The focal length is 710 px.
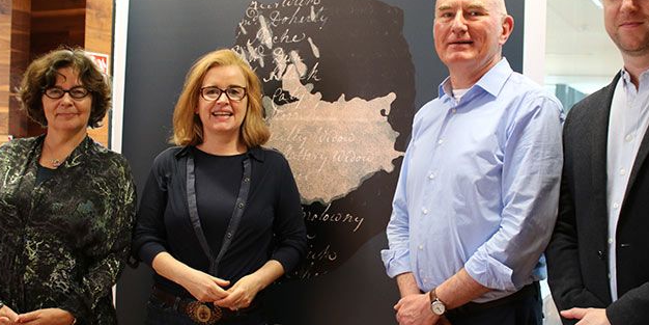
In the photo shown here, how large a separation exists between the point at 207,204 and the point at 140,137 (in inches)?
38.1

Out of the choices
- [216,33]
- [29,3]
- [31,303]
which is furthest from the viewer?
[29,3]

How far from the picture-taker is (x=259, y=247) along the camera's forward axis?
2.62m

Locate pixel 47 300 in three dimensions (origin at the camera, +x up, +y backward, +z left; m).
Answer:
(-0.49, -2.56, 0.98)

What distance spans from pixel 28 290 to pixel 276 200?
0.93 metres

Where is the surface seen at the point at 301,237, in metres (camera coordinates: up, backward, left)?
(-0.28, -2.71, 0.09)

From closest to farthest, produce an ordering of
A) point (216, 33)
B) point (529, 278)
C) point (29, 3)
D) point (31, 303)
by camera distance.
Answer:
point (529, 278) < point (31, 303) < point (216, 33) < point (29, 3)

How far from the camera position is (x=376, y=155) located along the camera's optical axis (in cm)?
290

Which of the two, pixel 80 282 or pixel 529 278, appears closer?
pixel 529 278

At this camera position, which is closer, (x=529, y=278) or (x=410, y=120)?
(x=529, y=278)

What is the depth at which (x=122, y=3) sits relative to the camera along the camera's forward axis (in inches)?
135

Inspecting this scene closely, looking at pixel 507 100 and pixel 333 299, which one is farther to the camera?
pixel 333 299

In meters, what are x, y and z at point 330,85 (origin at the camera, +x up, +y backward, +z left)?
(0.32, -2.99, -0.02)

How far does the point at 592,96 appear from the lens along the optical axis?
6.62 feet

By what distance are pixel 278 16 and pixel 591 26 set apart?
1.71 metres

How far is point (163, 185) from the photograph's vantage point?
272cm

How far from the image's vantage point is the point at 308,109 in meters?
3.03

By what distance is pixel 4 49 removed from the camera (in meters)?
4.00

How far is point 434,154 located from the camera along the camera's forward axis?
2250mm

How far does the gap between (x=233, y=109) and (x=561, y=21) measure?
6.62 feet

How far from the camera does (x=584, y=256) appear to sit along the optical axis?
1.86 m

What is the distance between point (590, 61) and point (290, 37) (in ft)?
5.30

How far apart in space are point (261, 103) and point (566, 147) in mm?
1300
